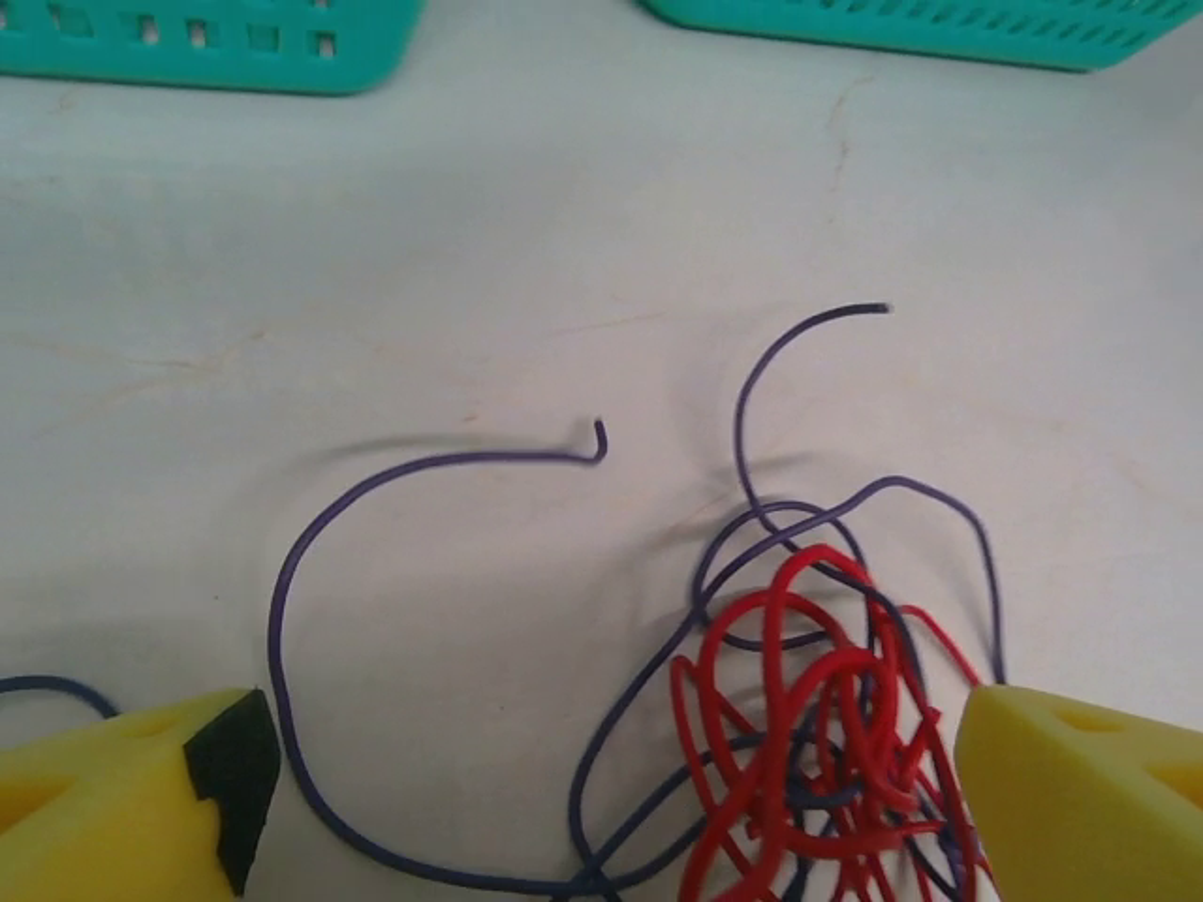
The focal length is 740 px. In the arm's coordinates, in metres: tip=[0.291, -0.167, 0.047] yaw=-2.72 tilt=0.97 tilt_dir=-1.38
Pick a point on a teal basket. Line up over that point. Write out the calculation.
Teal basket: pixel (256, 46)
Where the gripper would land: (554, 751)
Error right in the image ≈ -0.069 m
Error up in the image ≈ 0.128 m
Image right, in the arm's axes = (cos(yaw), sin(yaw)) = (cos(-2.72), sin(-2.72)) = (-0.912, -0.409)
Image up, in the arm's axes = (-sin(yaw), cos(yaw)) = (0.409, -0.912)
Move = error right × image right + error up × image up = -0.069 × (-0.912, -0.409) + 0.128 × (0.409, -0.912) = (0.115, -0.089) m
Target = tip + move = (0.291, -0.167) + (0.115, -0.089) = (0.406, -0.256) m
Length of the move = √(0.115² + (-0.089)²) = 0.145 m
Lined up before the move (within 0.02 m)? 0.145 ≥ 0.02, so no
